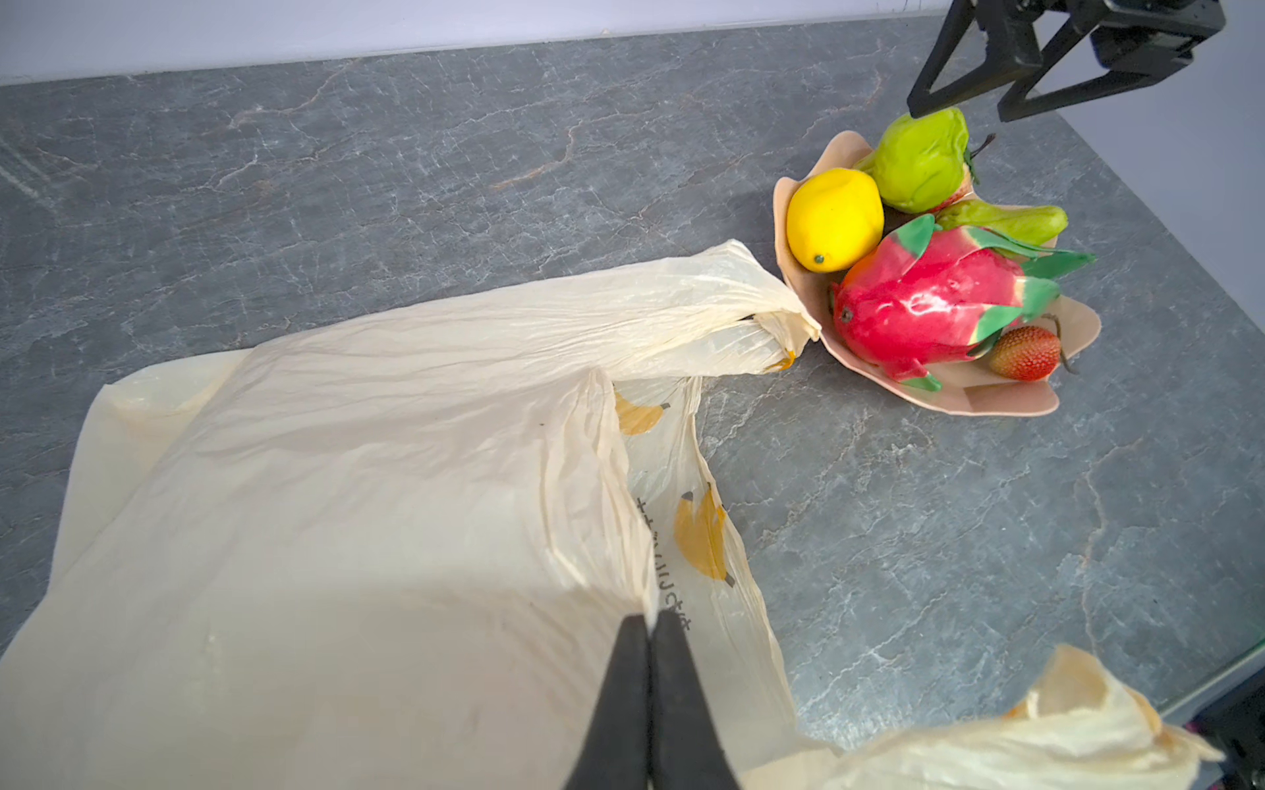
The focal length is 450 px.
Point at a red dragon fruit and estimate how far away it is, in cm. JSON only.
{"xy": [929, 300], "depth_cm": 28.9}
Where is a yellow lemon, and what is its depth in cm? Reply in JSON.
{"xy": [837, 207], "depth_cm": 32.0}
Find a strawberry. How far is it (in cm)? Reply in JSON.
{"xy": [1025, 352], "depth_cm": 30.9}
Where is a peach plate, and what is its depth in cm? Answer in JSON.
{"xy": [977, 393], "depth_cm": 32.8}
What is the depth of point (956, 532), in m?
0.324
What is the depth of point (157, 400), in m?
0.261
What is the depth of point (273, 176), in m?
0.381
